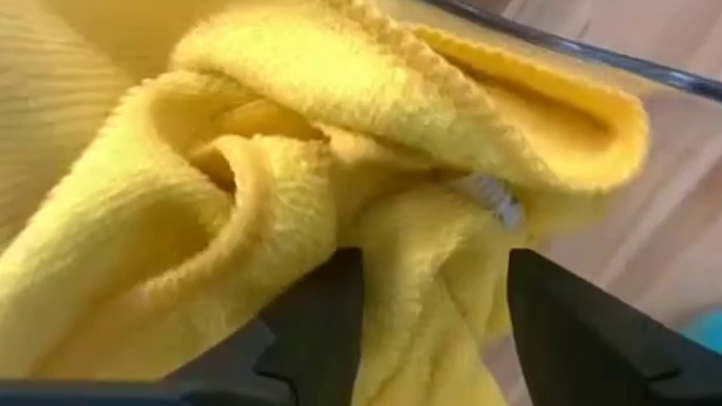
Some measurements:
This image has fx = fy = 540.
Prompt: The surface at x=626, y=403 and the yellow towel at pixel x=355, y=195: distance? Reply in plain English.
Response: The distance separating the surface at x=626, y=403 and the yellow towel at pixel x=355, y=195 is roughly 6.1cm.

Prompt: Range to the surface at x=626, y=403? Reply in plain English.
Response: The distance from the camera to the surface at x=626, y=403 is 6.2cm.

Prompt: Give me the depth of the surface at x=227, y=47. Reply in plain English.
Response: From where the picture was taken, the surface at x=227, y=47 is about 11.0cm away.

Prompt: Could you figure out which of the surface at x=59, y=69 and the surface at x=153, y=217 is farther away? Reply in plain English.
Response: Out of the surface at x=59, y=69 and the surface at x=153, y=217, the one further from the camera is the surface at x=59, y=69.

Prompt: Judging from the image, how far is the surface at x=227, y=47 from the surface at x=153, y=217? Reply in plain English.
Response: The straight-line distance between the surface at x=227, y=47 and the surface at x=153, y=217 is 3.7cm.

Prompt: I want the depth gap: how far behind the surface at x=72, y=190 is the surface at x=479, y=64? Reply in plain English.
Response: The camera's distance to the surface at x=479, y=64 is greater than its distance to the surface at x=72, y=190 by 2.2cm.

Prompt: Camera-to-yellow towel at pixel x=355, y=195 range? Reply in plain English.
Response: The camera sees the yellow towel at pixel x=355, y=195 at a depth of 10.7cm.

Prompt: Range to the surface at x=267, y=235? Reply in plain English.
Response: The distance between the lens and the surface at x=267, y=235 is 9.6cm.

